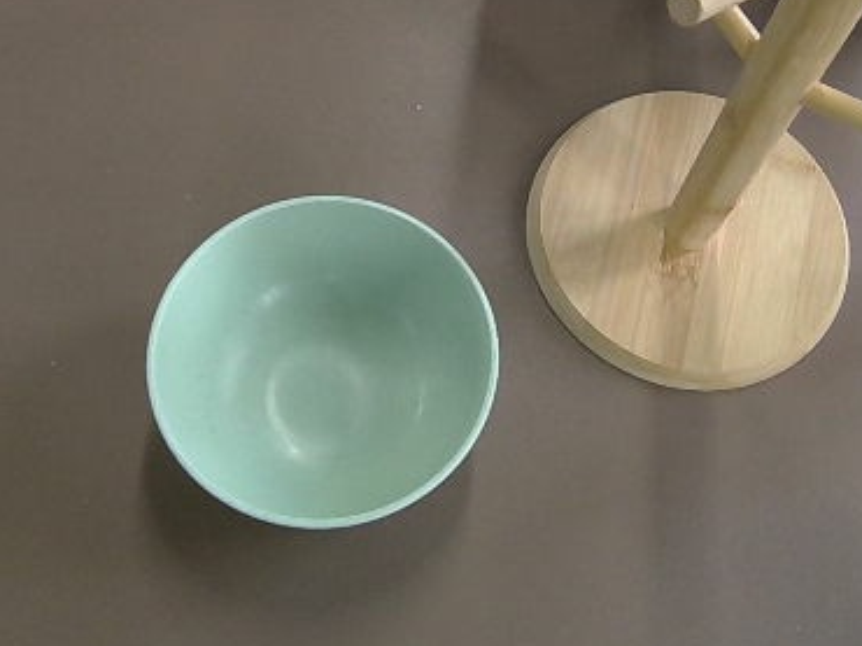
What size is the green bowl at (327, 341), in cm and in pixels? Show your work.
Actual span ~ 13.3 cm
Edge pixels: (147, 361), (497, 361)
Span in pixels = 497 - 147 = 350 px
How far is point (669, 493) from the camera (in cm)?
45.5
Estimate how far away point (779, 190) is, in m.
0.507
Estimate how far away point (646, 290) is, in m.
0.482
